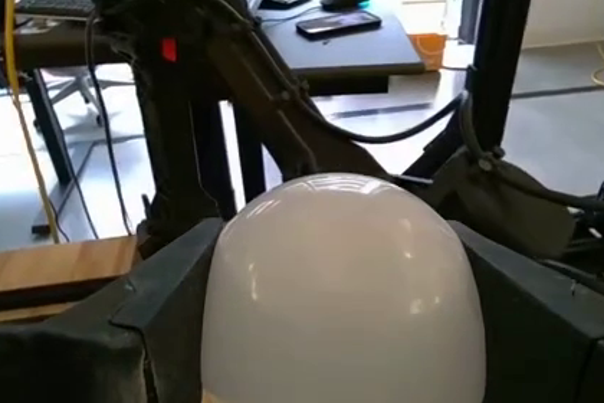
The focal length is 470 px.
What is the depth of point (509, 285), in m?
0.078
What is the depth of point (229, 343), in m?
0.081
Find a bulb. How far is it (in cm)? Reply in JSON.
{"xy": [344, 330], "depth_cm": 7.6}
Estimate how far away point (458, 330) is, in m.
0.080
